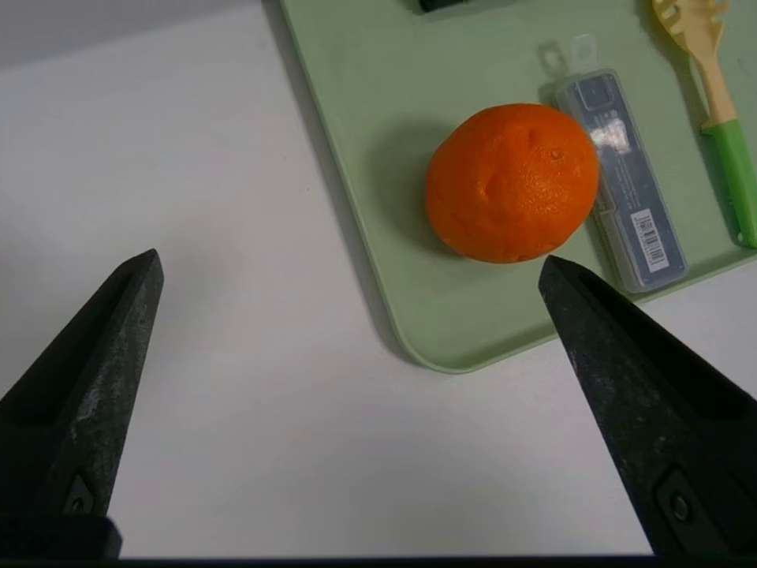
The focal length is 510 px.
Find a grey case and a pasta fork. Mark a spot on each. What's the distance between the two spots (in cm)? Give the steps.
Grey case: at (627, 177), depth ~ 27.8 cm
Pasta fork: at (721, 103), depth ~ 29.3 cm
Difference in the image plane ~ 8.0 cm
Depth difference = 29.3 - 27.8 = 1.5 cm
Distance = sqrt(difference in the image plane**2 + depth difference**2) = sqrt(8.0**2 + 1.5**2) = 8.1 cm
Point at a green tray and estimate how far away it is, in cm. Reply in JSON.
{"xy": [375, 119], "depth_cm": 27.6}
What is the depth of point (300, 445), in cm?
26.0
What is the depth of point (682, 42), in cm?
29.4
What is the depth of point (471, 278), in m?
0.277
